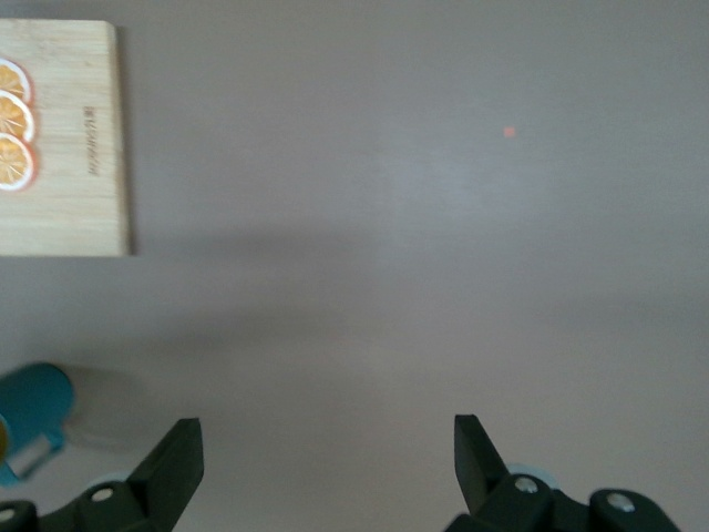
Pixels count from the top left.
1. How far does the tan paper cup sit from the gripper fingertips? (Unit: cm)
tan paper cup not visible
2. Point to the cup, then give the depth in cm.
x=30, y=419, 42.7 cm
